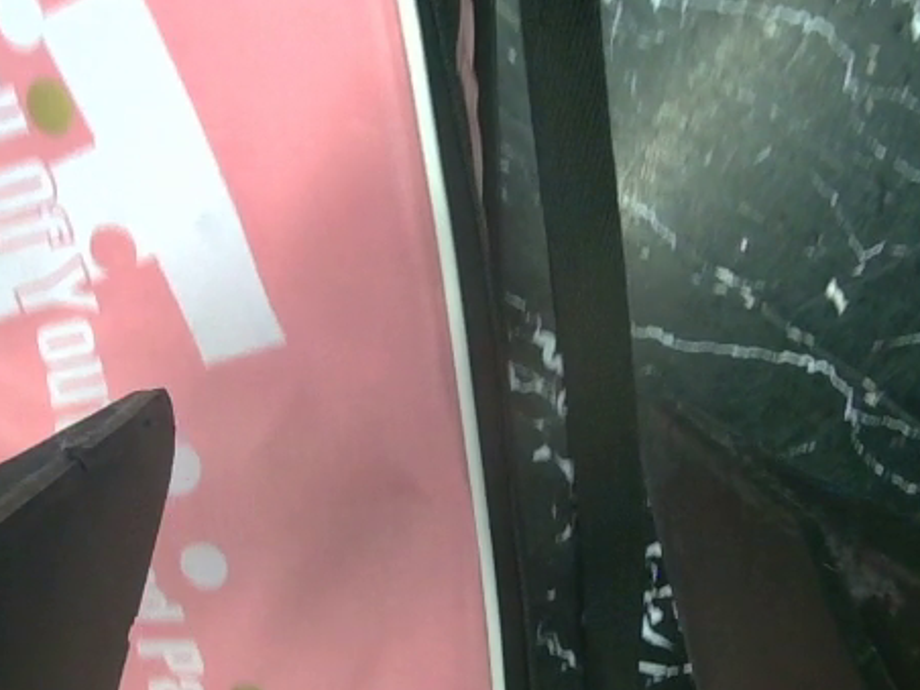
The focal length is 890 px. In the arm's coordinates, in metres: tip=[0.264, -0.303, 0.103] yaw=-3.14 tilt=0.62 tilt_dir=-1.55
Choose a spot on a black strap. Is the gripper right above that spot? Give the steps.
Black strap: pixel (615, 479)
Spot straight below the gripper: (412, 316)
Error right in the image ≈ 0.056 m
Error up in the image ≈ -0.053 m
Image right, in the arm's axes = (cos(yaw), sin(yaw)) = (cos(-3.14), sin(-3.14)) = (-1.000, -0.002)
Image up, in the arm's axes = (-sin(yaw), cos(yaw)) = (0.002, -1.000)
Move = error right * image right + error up * image up = 0.056 * (-1.000, -0.002) + (-0.053) * (0.002, -1.000) = (-0.056, 0.053) m
Goal = tip + move = (0.264, -0.303) + (-0.056, 0.053) = (0.208, -0.250) m
Length of the move = sqrt((-0.056)^2 + 0.053^2) = 0.077 m
Lined up (within 0.02 m)? 0.077 >= 0.02, so no
